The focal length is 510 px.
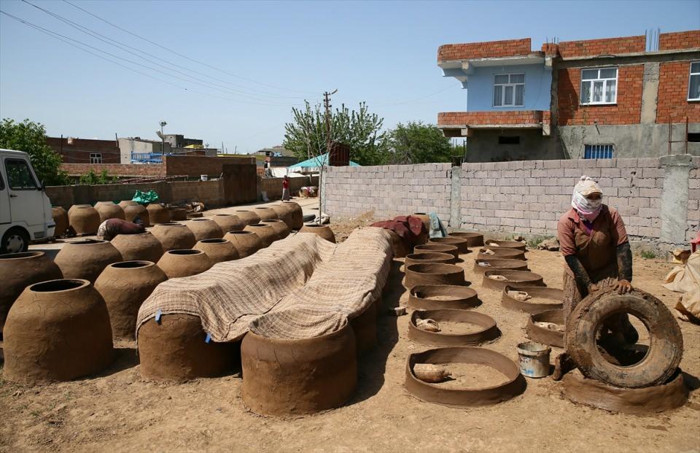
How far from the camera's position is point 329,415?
4082 mm

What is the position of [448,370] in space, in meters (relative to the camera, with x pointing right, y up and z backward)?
(0.98, -1.42, -5.05)

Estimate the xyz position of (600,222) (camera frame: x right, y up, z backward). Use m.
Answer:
(2.17, 0.04, -4.43)

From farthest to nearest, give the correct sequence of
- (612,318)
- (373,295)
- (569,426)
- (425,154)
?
(425,154), (373,295), (612,318), (569,426)

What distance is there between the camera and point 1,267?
566cm

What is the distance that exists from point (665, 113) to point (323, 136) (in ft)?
64.1

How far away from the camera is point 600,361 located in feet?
13.1

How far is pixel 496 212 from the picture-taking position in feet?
40.3

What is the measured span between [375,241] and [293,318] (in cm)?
354

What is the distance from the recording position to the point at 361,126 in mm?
39406

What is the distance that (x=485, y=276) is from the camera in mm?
8312

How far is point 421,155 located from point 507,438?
40.2 meters

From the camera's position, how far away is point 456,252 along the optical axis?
10141mm

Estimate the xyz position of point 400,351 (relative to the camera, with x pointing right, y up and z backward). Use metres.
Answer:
(0.55, -1.35, -5.56)

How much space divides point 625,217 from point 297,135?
29.7m

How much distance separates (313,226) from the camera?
994 cm

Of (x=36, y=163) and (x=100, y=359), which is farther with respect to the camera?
(x=36, y=163)

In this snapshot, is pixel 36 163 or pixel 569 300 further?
pixel 36 163

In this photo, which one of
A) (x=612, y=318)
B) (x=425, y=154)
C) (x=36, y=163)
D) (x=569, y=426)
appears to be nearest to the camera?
(x=569, y=426)

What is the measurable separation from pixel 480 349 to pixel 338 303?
4.92 feet

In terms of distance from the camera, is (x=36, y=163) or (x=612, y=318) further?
(x=36, y=163)

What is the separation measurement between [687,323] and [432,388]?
3879mm

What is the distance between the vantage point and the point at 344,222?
16.1 m
